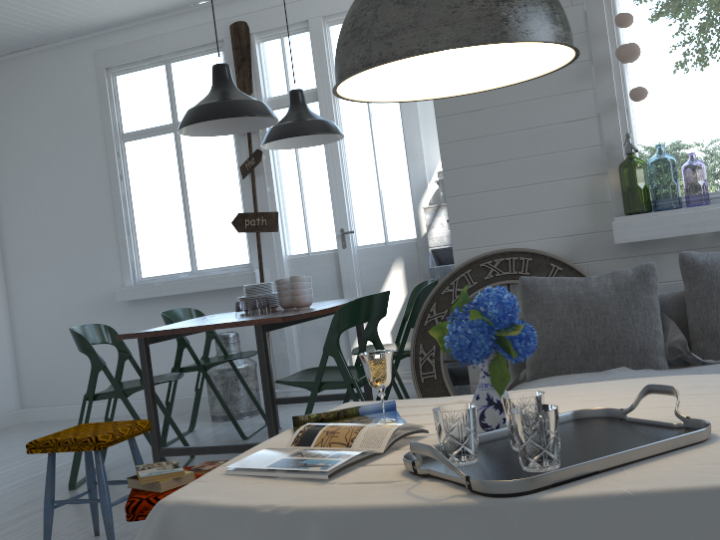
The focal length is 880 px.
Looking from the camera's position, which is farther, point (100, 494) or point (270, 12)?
point (270, 12)

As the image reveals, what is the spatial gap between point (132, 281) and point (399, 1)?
270 inches

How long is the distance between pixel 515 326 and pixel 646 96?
273cm

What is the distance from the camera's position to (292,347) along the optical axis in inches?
309

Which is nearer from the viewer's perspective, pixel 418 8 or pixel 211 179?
pixel 418 8

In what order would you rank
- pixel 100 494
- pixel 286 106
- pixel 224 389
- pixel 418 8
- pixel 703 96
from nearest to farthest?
pixel 418 8
pixel 100 494
pixel 703 96
pixel 224 389
pixel 286 106

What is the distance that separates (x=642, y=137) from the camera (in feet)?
15.0

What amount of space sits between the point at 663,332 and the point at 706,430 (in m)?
2.30

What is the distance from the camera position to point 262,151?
7.55m

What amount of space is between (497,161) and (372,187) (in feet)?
9.42

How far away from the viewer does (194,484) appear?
1.98 m

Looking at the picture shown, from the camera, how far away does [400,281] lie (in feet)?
24.6

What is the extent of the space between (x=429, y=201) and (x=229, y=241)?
194cm

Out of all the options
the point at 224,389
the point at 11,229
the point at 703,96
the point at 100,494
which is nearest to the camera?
the point at 100,494

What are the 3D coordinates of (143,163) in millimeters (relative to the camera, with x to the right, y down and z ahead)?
(-2057, -1007, 8339)

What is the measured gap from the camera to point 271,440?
2.38 meters

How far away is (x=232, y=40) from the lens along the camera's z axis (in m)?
7.81

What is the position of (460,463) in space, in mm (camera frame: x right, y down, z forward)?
(206, 399, 1828)

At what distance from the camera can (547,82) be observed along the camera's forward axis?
466 cm

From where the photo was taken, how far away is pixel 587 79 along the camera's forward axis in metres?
4.59

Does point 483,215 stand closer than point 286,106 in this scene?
Yes

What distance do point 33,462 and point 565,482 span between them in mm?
5740

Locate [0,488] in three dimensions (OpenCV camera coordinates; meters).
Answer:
(-2.35, 1.43, 5.75)
